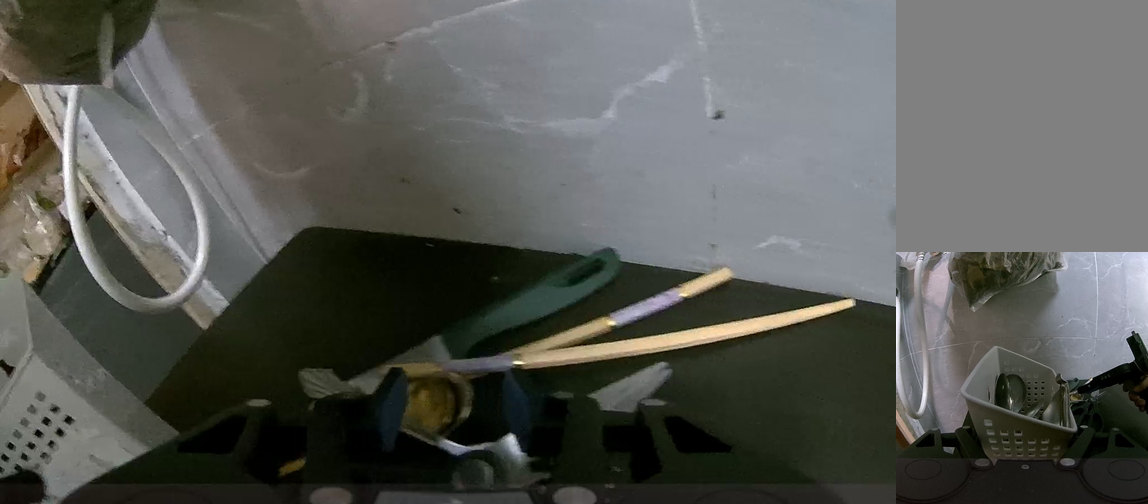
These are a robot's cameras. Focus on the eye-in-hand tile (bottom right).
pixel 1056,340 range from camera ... 39.8 centimetres
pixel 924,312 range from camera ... 33.1 centimetres
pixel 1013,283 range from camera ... 23.2 centimetres
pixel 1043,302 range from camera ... 34.9 centimetres
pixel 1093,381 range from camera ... 28.8 centimetres
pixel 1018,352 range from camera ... 41.0 centimetres
